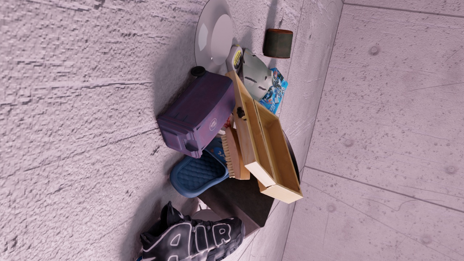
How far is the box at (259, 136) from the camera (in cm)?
78.4
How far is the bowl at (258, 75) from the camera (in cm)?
90.9
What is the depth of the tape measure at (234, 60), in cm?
83.7
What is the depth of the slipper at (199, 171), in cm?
74.0
